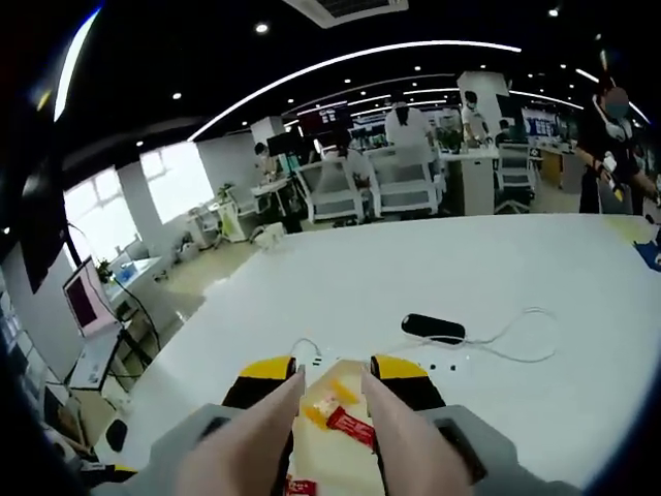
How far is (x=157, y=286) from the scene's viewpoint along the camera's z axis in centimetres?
175.6

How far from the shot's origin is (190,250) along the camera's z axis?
382.0 cm

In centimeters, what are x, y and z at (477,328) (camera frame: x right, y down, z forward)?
(25.5, 12.9, 31.2)

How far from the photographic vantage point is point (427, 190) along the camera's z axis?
1.452 meters

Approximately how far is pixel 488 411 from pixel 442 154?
282.8 cm

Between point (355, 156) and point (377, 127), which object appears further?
point (377, 127)

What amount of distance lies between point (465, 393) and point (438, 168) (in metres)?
2.201

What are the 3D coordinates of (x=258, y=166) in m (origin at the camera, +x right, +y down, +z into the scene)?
(-2.305, -2.712, 6.012)

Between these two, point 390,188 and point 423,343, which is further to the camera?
point 390,188

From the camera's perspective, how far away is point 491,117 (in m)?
2.871

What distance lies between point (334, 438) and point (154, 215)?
5128 mm

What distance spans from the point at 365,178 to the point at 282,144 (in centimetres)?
234.5

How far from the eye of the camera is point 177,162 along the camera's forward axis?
383.3 cm

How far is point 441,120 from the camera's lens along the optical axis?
461.8cm

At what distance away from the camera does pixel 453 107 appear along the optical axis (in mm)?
4303

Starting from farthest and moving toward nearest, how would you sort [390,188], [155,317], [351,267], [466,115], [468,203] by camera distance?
[466,115]
[468,203]
[155,317]
[390,188]
[351,267]

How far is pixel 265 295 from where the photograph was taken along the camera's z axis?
594mm
